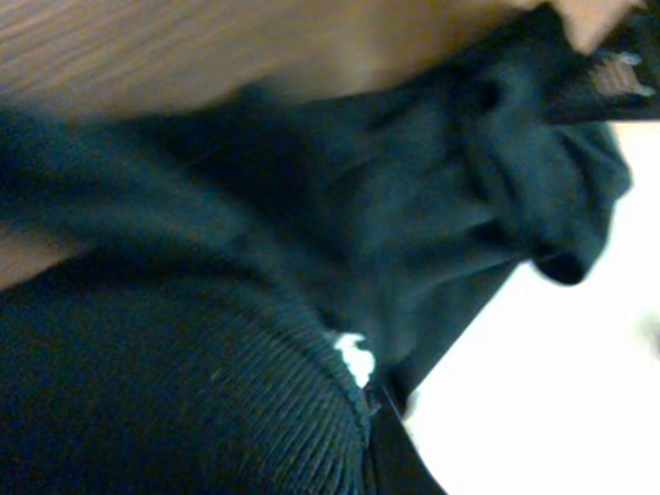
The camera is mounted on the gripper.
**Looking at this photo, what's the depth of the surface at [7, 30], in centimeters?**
It's roughly 17.8 cm from the lens.

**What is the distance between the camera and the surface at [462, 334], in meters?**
Estimated at 0.267 m.

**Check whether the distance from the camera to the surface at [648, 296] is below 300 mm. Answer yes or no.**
no

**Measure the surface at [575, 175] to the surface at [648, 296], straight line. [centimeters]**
Roughly 17.4 cm in a straight line.

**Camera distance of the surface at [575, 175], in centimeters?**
Around 27.3 cm.

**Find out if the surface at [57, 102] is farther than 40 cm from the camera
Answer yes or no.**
no

